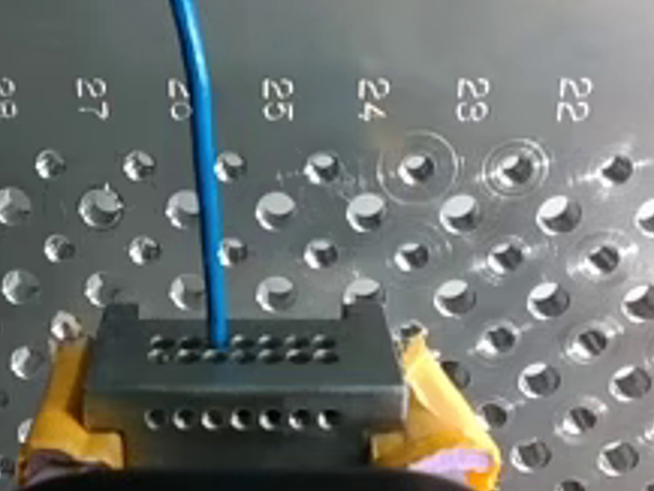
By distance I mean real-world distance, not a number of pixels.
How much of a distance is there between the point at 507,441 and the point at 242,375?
12.2cm

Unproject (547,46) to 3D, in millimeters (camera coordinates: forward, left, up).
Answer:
(188, -44, 40)

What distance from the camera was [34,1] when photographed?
0.602 feet

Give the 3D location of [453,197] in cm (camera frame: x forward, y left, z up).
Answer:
(20.0, -2.7, 1.0)

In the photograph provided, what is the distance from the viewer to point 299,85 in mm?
191

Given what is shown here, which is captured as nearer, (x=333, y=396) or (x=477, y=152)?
(x=333, y=396)

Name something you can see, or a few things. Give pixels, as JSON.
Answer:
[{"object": "thin blue cable", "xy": [200, 85]}]

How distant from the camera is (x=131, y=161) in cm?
19.6

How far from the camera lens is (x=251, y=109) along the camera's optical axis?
19.2 centimetres

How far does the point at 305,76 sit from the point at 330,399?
0.305 feet

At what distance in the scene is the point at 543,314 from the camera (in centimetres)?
21.0

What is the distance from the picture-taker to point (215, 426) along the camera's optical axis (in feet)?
0.378

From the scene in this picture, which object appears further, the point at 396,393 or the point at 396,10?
the point at 396,10

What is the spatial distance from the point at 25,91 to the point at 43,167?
17mm

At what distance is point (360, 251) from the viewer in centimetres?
20.4

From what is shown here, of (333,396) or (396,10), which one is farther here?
(396,10)

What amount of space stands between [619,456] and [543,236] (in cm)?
6.0

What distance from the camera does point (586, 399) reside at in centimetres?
21.8
